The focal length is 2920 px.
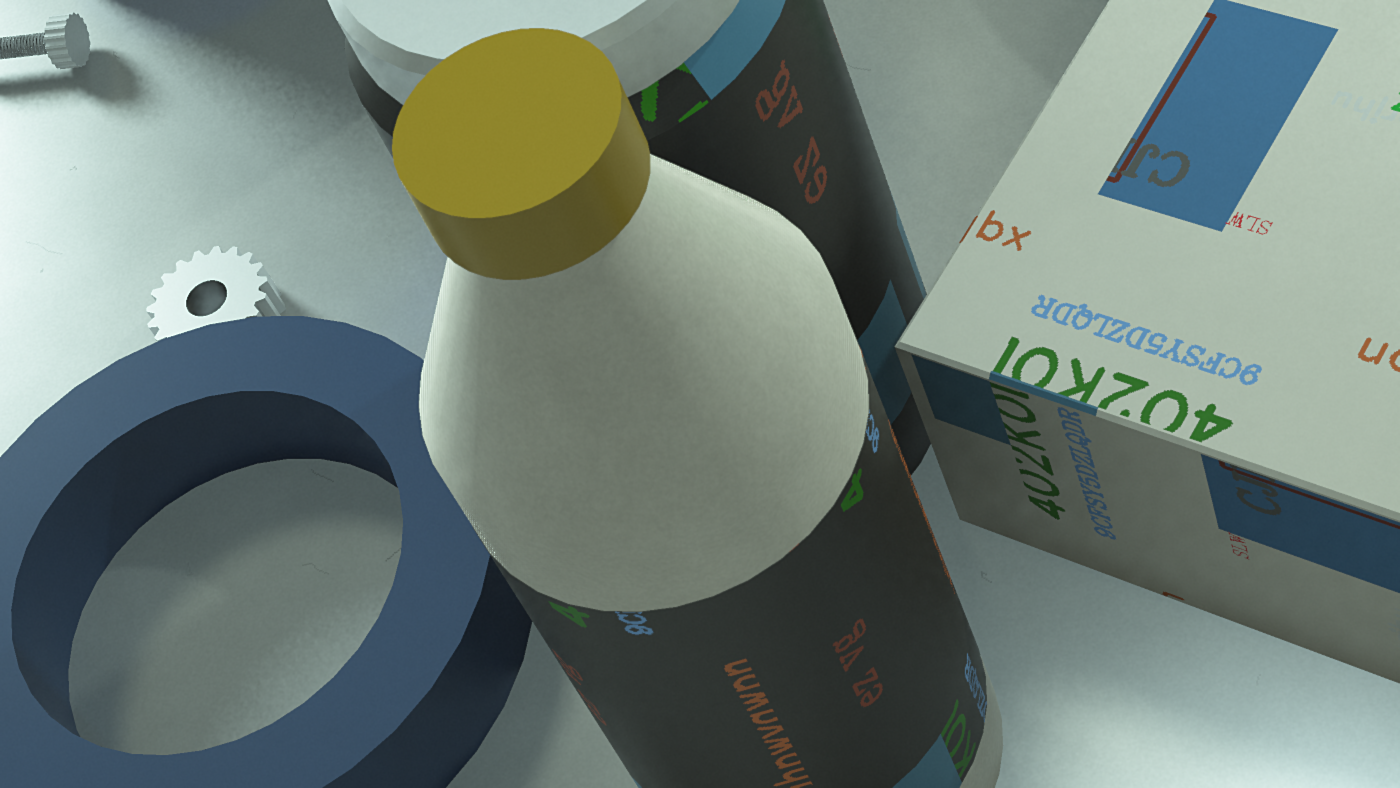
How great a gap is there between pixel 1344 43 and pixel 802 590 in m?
0.15

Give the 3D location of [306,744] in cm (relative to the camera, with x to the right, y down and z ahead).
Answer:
(-6.7, 6.0, 50.1)

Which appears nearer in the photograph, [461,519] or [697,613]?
[697,613]

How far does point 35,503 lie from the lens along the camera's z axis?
0.55m

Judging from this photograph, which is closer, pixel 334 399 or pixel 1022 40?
pixel 334 399

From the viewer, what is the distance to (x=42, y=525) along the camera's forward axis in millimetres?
546

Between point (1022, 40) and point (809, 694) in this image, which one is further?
point (1022, 40)

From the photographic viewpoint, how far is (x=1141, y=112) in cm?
48.8

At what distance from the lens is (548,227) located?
0.36m

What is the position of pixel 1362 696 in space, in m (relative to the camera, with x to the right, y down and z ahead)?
(0.109, 0.050, 0.480)

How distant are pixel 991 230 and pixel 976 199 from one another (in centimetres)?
7.7

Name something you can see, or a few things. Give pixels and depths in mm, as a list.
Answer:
- bottle [677, 446]: 382 mm

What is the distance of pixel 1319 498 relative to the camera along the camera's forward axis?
44.1 cm

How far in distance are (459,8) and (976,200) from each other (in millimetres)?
163

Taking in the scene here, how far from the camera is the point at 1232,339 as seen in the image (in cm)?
45.8

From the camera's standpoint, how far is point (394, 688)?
1.650 feet

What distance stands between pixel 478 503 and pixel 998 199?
12.9 centimetres

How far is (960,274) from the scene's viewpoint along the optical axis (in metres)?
0.48
